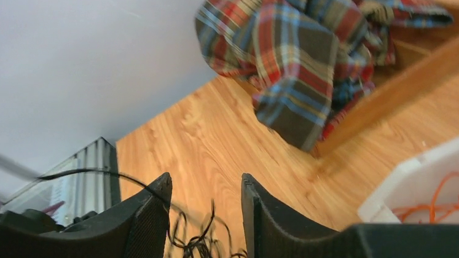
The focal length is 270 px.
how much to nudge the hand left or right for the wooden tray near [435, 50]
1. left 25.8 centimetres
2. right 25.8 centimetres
2. right 25.8 centimetres
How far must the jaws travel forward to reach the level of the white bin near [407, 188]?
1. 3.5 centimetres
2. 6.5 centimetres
1. 3.5 centimetres
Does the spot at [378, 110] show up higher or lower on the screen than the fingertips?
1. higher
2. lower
1. higher
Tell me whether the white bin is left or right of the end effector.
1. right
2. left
1. right
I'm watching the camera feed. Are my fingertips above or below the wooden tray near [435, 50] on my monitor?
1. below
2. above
1. below
